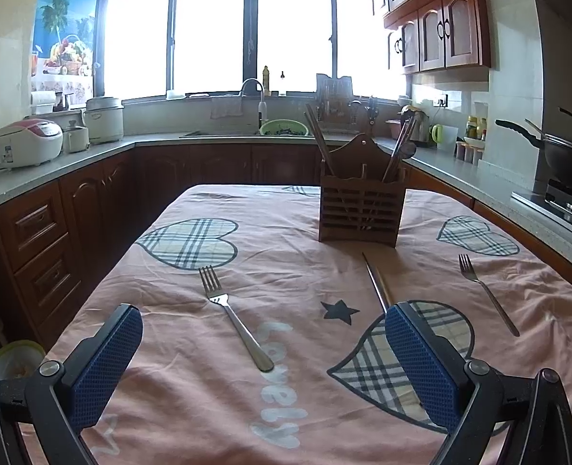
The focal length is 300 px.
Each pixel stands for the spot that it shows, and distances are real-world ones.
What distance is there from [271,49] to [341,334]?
2.419m

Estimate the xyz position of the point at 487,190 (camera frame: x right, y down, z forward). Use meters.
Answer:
(0.619, -0.118, 0.776)

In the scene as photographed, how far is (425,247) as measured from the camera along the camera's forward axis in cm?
52.7

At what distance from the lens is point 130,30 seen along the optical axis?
6.139 feet

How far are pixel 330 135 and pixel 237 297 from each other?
1753mm

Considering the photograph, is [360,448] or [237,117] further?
[237,117]

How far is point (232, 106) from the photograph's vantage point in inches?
84.66

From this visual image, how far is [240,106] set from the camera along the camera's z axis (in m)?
2.154

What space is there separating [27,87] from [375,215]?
6.060ft

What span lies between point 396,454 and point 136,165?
188.1cm

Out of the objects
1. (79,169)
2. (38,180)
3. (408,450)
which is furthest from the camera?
(79,169)

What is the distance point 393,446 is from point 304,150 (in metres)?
1.656

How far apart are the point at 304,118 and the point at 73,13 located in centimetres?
200.6

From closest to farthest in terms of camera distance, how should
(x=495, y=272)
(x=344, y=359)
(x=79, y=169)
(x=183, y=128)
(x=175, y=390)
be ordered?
(x=175, y=390), (x=344, y=359), (x=495, y=272), (x=79, y=169), (x=183, y=128)

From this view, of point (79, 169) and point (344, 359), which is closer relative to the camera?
point (344, 359)

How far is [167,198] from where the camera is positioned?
1.762 m

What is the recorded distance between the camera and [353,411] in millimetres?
229

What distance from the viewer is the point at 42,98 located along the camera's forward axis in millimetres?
1236

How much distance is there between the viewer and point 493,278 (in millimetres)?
414

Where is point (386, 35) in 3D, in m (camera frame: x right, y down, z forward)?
(0.890, -1.636, 2.081)

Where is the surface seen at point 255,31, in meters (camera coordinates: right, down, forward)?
(-0.209, -1.603, 2.051)

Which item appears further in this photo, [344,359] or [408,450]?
[344,359]

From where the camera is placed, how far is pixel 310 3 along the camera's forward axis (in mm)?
1999
